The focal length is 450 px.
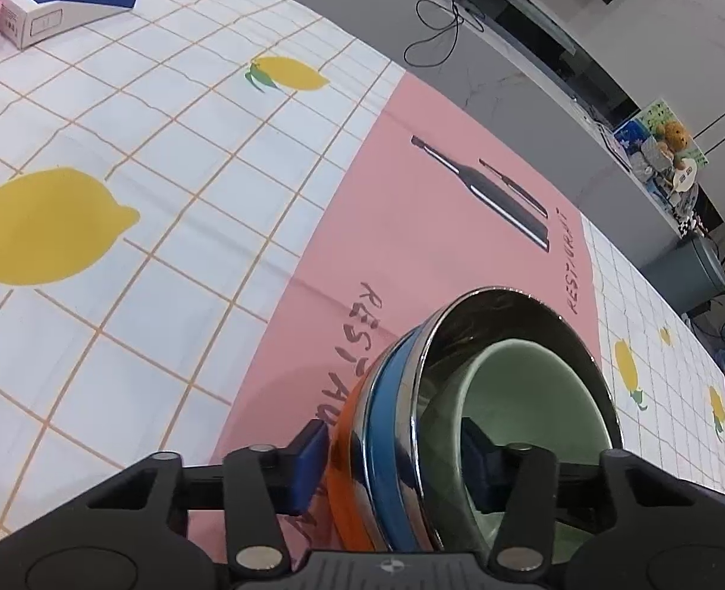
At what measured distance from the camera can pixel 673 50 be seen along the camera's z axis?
1.154 meters

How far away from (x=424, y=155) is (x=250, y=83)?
0.164 metres

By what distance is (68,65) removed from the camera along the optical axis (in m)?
0.226

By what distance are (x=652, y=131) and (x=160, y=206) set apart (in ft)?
5.887

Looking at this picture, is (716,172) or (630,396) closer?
(630,396)

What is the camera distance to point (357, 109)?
0.363 m

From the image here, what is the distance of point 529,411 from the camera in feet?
0.588

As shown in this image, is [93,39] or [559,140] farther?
[559,140]

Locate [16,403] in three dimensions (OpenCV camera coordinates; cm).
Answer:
(-14.1, 4.0, 13.5)

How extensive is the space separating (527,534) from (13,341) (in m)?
0.196

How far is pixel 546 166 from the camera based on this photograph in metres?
1.444

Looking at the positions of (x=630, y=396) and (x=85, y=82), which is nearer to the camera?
(x=85, y=82)

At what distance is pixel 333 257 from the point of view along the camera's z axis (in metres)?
0.263

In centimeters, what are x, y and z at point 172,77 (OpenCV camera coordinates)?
(-13.7, -15.7, 27.0)

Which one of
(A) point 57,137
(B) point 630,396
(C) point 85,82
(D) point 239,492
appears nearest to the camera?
(D) point 239,492

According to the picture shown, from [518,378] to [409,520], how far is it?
3.52 inches

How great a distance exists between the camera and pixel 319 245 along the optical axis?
0.262 m

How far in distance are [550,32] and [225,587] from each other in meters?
1.761

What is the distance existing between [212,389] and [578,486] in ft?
0.502

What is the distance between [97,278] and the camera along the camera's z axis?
0.593 ft

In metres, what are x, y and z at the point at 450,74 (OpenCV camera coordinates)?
(0.274, -0.721, 1.299)

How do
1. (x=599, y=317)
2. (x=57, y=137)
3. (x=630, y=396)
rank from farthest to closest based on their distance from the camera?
(x=599, y=317) → (x=630, y=396) → (x=57, y=137)

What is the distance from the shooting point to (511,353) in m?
0.166
